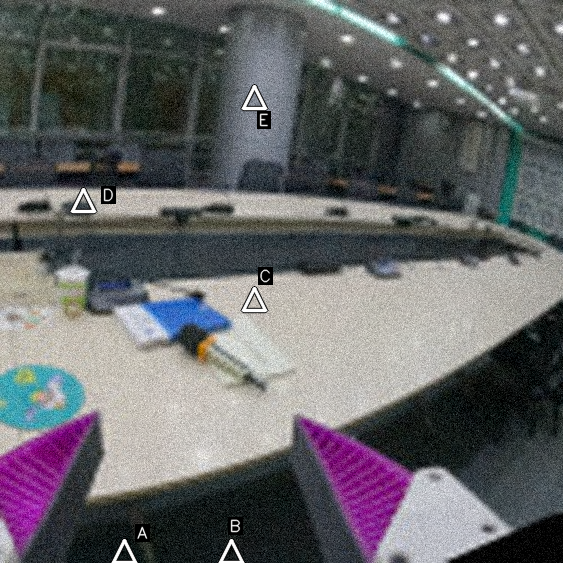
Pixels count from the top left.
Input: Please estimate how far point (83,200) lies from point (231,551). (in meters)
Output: 2.22 m
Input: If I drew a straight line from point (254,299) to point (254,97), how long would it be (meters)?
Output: 3.72 m
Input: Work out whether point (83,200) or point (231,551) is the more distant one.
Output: Point (83,200)
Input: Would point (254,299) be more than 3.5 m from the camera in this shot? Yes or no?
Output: No
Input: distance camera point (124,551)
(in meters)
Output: 1.07 m
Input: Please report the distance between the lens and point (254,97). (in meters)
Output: 4.37 m
